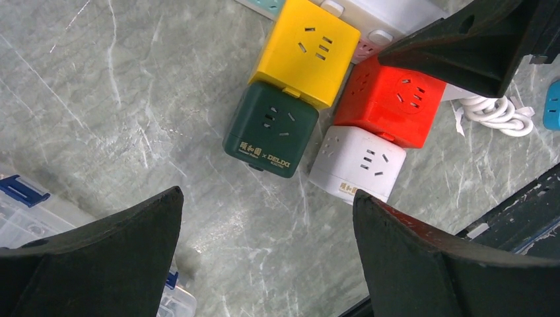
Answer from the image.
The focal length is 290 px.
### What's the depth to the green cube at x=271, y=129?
Depth: 20.5 centimeters.

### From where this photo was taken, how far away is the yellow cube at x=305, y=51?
About 19.4 centimeters from the camera.

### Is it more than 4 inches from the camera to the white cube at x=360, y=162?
yes

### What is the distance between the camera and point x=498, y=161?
Maybe 32.6 centimeters.

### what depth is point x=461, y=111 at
30.3 centimeters or so.

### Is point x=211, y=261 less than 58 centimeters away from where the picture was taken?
yes

